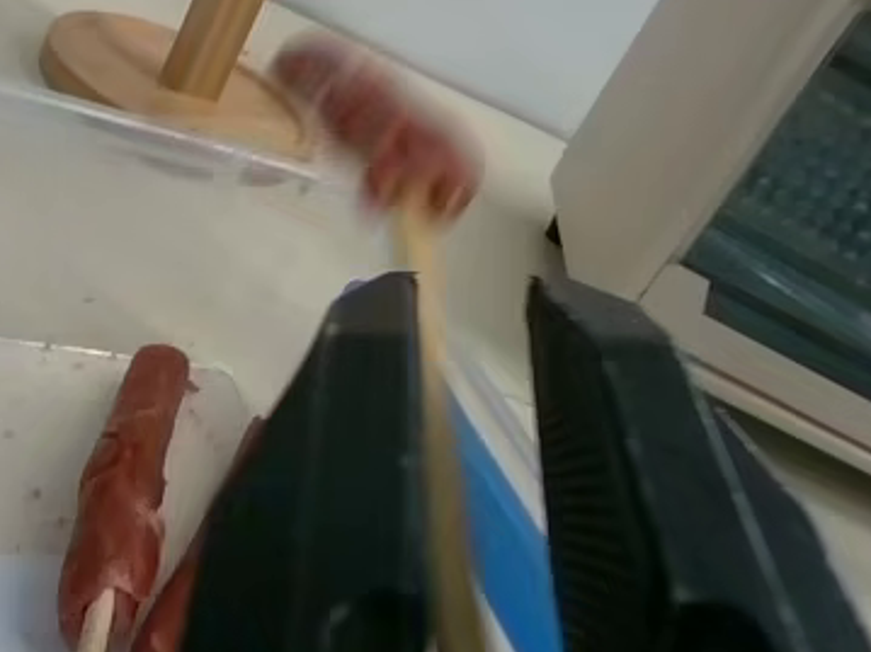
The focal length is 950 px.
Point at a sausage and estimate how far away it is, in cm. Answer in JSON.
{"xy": [120, 529], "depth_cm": 18.6}
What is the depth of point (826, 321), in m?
0.37
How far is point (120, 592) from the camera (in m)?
0.18
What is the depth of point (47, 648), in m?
0.17
